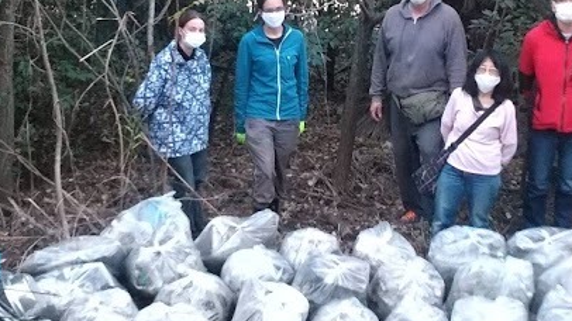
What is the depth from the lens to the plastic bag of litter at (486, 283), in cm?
443.4
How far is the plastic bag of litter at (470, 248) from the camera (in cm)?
476.2
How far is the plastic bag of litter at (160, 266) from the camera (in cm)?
453.9
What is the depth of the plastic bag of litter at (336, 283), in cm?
438.7
